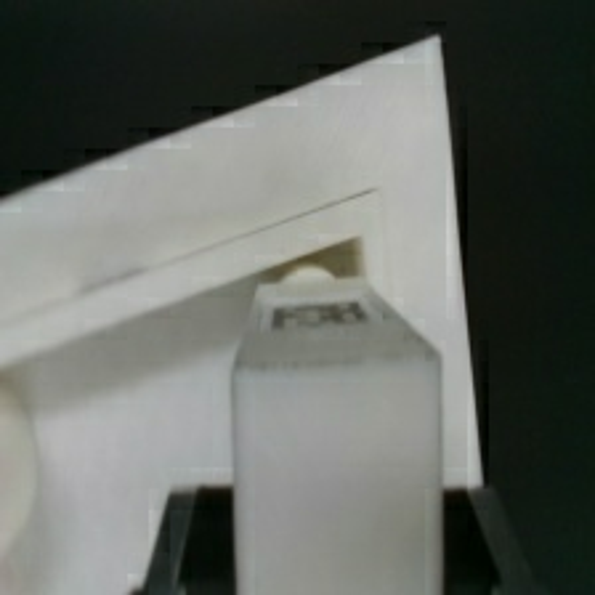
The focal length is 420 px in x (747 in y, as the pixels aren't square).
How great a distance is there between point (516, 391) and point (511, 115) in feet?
0.18

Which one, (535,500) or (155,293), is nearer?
(155,293)

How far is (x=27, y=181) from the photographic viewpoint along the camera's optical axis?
15.5 cm

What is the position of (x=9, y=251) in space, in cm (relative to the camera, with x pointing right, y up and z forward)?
(-9.1, 0.7, 13.1)

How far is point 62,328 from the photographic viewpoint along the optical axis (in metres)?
0.13

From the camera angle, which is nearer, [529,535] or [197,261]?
[197,261]

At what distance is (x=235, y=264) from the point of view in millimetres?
125

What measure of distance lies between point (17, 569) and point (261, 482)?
0.503ft

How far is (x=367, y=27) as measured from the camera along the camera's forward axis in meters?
0.14

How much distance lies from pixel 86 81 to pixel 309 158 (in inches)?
3.42

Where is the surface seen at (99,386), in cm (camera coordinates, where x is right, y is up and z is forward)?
(-7.5, -2.0, 15.7)

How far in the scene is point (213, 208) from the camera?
0.410ft

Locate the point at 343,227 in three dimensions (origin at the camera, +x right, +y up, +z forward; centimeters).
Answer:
(1.2, 1.1, 12.3)

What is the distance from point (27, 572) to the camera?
0.539ft

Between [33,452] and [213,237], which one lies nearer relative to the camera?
[213,237]

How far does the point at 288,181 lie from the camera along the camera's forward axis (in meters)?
0.12

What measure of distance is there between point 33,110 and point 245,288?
8.5cm

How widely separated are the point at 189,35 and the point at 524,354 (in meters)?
0.13

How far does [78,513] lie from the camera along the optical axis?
0.530ft

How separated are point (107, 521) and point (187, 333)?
0.173 ft

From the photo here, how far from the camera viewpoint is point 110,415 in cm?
15.8
